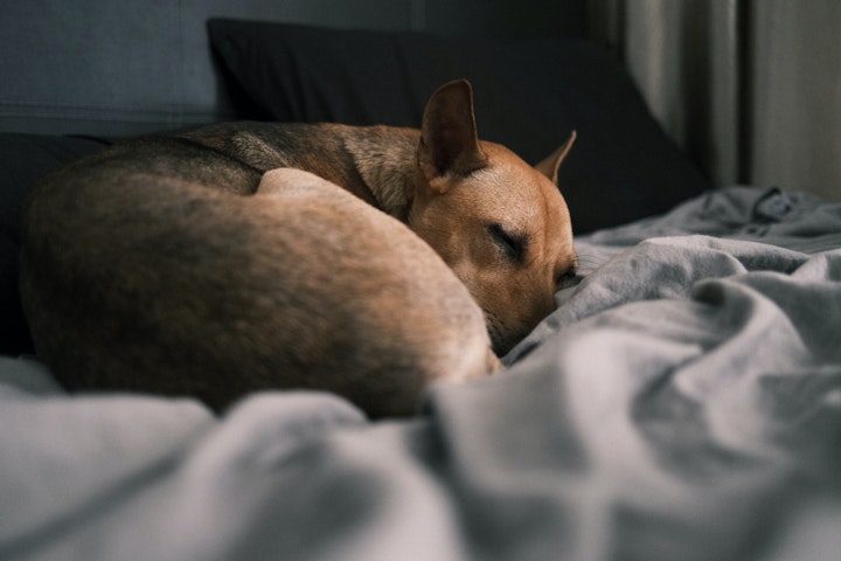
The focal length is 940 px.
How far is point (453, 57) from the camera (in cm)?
118.4
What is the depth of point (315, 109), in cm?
109.0
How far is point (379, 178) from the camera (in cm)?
91.0
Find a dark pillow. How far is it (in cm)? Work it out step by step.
Pixel: (504, 101)
Edge pixels: (209, 30), (703, 178)
Size in the image = √((703 - 209)² + (178 - 30)²) = 516 px
True size ≈ 64.0 cm
Distance from the camera = focal length × true size / size in the image = 940 × 64.0 / 516 = 116.6 cm
